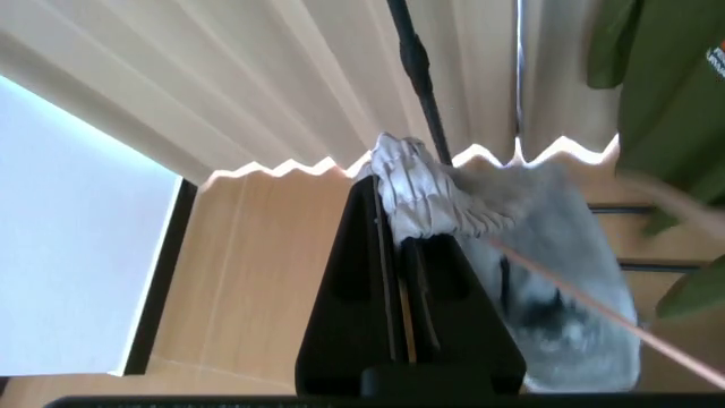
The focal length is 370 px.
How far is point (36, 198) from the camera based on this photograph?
45.03 inches

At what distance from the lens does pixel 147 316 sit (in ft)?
4.88

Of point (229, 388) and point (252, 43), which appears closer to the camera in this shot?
point (252, 43)

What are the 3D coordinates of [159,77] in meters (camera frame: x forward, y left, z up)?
(0.972, 0.541, 0.341)

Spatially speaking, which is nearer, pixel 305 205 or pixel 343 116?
pixel 343 116

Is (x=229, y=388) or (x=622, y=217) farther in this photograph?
(x=229, y=388)

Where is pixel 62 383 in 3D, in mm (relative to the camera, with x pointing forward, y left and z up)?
(1624, 1339, -798)

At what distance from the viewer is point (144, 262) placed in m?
1.48

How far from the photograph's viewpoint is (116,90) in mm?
1068

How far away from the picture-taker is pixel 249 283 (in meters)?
1.41

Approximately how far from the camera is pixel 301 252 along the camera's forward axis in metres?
1.36

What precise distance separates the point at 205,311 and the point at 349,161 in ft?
2.72

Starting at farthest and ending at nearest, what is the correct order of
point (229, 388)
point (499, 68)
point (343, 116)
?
point (229, 388), point (343, 116), point (499, 68)

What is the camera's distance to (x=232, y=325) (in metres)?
1.39

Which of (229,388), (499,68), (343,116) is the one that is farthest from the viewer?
(229,388)

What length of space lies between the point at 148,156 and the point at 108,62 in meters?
0.60

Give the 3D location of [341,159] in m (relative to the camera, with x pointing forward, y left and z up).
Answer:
(1.282, 0.069, 0.160)

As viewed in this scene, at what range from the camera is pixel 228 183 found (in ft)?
5.37

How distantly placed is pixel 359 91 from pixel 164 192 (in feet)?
3.60

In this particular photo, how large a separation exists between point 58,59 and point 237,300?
36.92 inches

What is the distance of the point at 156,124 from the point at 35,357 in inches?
33.81

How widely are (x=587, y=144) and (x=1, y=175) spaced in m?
1.66

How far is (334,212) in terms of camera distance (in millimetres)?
1364
